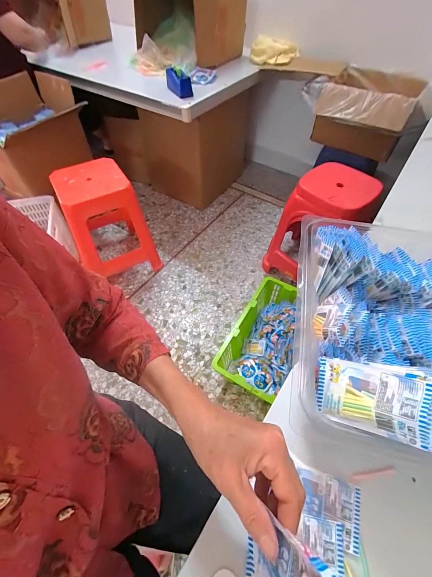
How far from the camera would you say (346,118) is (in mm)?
1198

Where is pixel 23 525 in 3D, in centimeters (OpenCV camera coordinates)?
(-15.7, 19.4, 22.2)

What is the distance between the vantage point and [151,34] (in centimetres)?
119.8

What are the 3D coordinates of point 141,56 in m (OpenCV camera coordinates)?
(-0.328, -1.021, 1.196)

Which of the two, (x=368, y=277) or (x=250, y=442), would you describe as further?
(x=368, y=277)

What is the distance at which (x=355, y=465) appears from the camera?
1.177 feet

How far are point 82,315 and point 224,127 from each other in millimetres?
1415

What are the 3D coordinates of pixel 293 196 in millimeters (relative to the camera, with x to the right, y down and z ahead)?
(311, -368, 1085)

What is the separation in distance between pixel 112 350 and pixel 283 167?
1794 mm

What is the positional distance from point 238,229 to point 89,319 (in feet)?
4.334

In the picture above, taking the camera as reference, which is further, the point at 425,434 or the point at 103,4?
the point at 103,4

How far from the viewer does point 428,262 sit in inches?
17.59

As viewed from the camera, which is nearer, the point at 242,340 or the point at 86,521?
the point at 86,521

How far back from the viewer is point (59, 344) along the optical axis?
0.784 ft

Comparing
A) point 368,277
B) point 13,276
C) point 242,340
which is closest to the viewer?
point 13,276

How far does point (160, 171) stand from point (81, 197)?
2.512ft

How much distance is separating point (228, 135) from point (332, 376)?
151.5cm

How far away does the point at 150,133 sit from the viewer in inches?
59.13

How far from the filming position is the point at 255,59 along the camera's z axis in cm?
123.7

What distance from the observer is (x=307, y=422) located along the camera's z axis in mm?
399

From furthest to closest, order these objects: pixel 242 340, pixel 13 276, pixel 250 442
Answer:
pixel 242 340
pixel 250 442
pixel 13 276

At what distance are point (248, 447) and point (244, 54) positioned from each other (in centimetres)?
158.2

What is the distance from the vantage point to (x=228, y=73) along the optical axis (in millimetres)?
1188
